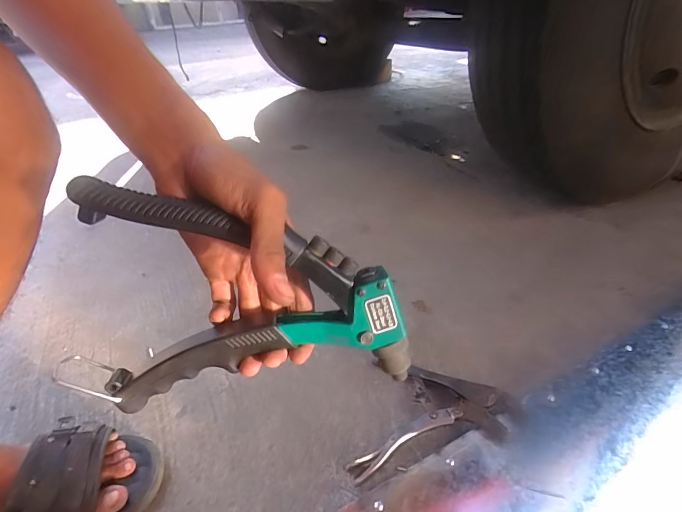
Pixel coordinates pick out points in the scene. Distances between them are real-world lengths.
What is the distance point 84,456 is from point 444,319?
51.6 centimetres

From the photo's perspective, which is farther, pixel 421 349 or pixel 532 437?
pixel 421 349

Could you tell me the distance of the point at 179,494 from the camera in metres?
0.437

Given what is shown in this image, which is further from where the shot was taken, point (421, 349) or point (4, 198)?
point (421, 349)

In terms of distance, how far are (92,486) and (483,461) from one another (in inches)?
16.56

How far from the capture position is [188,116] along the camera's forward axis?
0.796 ft

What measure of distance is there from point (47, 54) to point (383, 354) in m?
0.313

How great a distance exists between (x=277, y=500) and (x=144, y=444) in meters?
0.183

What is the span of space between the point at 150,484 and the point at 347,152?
1.099 metres

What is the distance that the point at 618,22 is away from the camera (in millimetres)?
733

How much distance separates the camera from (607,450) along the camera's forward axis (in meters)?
0.421

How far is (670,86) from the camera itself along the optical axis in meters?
0.722

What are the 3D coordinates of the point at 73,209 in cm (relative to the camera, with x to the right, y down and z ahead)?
(-65.7, -11.3, 94.2)

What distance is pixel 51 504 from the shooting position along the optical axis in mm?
381

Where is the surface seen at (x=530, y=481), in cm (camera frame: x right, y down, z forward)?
(19.6, 23.3, 39.7)

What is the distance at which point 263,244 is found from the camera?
0.208m

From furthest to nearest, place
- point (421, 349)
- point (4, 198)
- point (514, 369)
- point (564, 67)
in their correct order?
point (564, 67)
point (421, 349)
point (514, 369)
point (4, 198)

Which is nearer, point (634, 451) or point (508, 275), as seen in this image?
point (634, 451)

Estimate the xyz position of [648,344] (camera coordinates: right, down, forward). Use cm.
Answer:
(43.5, 12.5, 54.1)

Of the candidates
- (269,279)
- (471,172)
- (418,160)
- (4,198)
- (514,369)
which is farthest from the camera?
(418,160)

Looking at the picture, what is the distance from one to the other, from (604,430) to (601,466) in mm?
51

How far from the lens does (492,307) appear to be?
655 mm

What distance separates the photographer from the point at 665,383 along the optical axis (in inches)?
19.09
